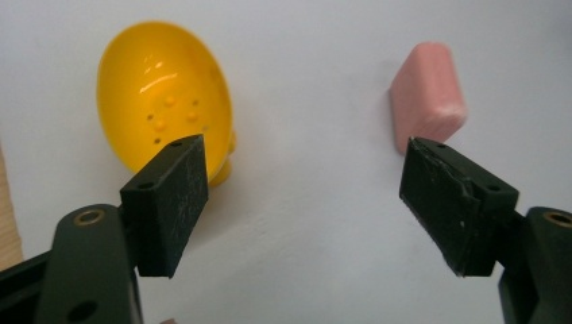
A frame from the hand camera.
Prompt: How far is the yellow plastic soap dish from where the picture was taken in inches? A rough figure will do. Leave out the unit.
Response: 8

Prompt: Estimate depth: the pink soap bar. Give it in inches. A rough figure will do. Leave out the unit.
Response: 8

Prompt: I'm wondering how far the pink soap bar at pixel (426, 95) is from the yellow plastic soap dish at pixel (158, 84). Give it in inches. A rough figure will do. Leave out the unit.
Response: 7

